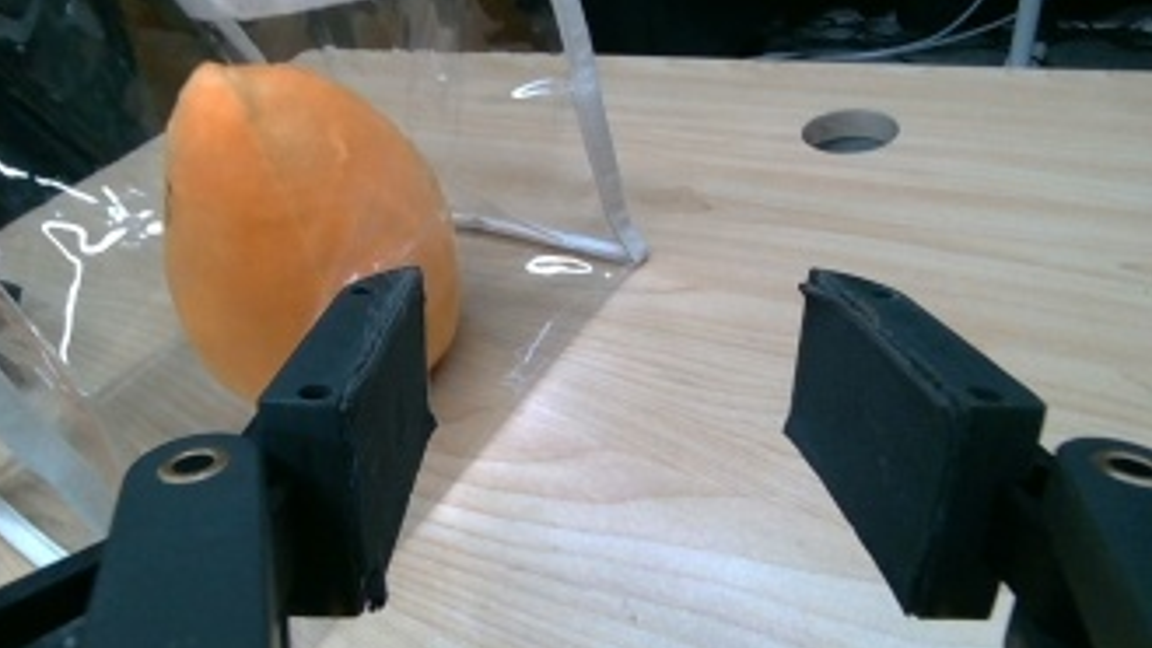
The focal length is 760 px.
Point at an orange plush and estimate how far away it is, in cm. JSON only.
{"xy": [309, 208], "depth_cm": 25.3}
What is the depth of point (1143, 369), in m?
0.256
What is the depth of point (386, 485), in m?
0.085
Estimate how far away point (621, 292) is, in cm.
34.8
